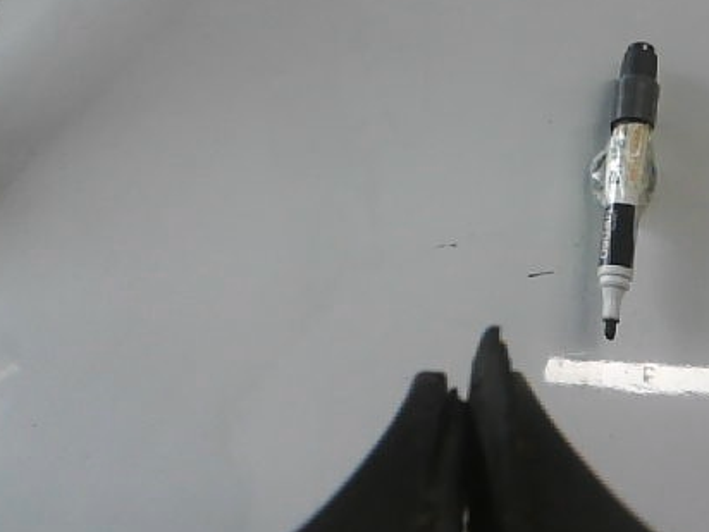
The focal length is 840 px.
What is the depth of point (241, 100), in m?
0.40
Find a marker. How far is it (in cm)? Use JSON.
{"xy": [630, 164], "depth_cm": 36.7}
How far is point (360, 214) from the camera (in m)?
0.39
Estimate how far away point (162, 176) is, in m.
0.40
